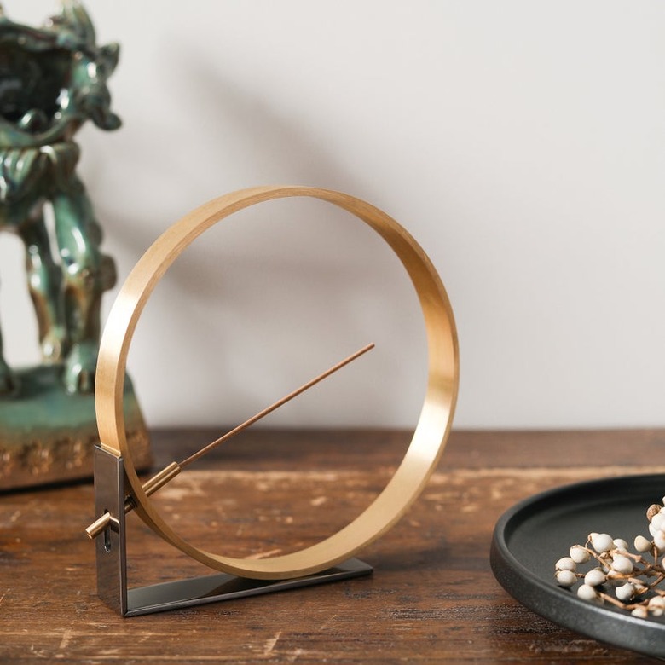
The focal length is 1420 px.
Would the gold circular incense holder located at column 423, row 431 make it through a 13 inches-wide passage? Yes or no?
Yes
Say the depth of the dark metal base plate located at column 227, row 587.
22.1 inches
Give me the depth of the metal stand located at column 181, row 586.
22.1 inches
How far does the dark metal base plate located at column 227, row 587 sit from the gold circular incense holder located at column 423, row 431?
4.4 inches
